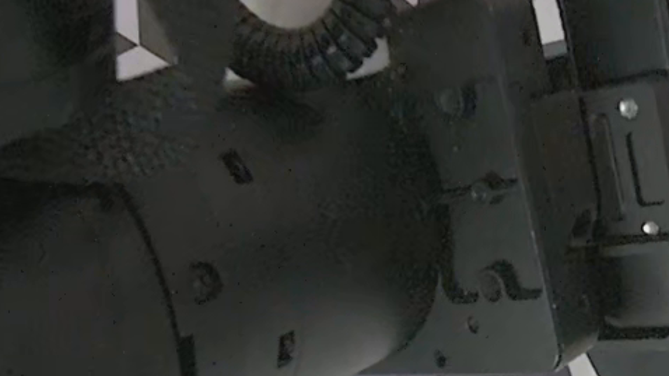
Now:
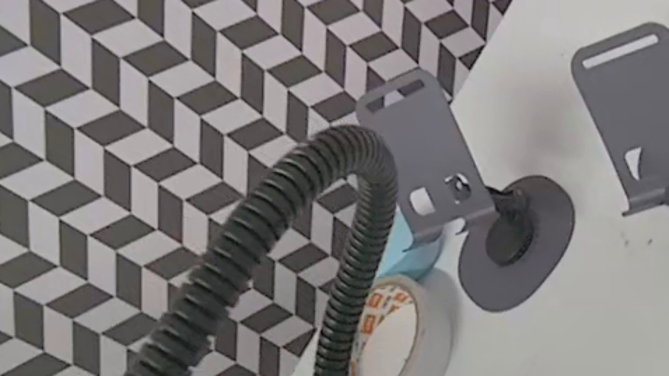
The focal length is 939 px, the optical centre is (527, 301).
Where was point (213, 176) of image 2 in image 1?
hidden
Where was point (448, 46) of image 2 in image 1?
hidden
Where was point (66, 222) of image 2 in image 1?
out of view
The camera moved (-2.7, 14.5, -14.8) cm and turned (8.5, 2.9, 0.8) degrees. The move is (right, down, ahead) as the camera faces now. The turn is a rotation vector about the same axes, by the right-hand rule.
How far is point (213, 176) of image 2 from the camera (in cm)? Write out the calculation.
Same point in image 1: hidden, so can't triangulate
Depth ≈ 65.2 cm
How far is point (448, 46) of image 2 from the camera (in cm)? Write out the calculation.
Same point in image 1: hidden, so can't triangulate
Depth ≈ 74.0 cm
